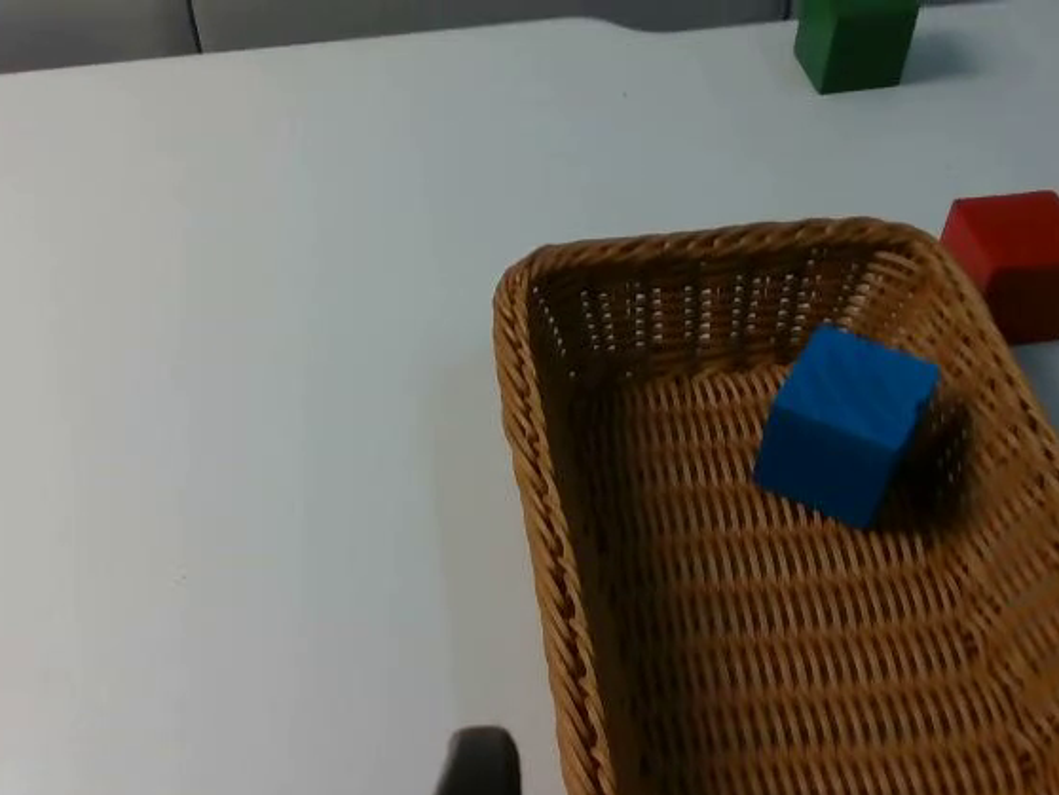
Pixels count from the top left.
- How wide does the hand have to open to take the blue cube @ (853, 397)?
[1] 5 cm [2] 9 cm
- [1]
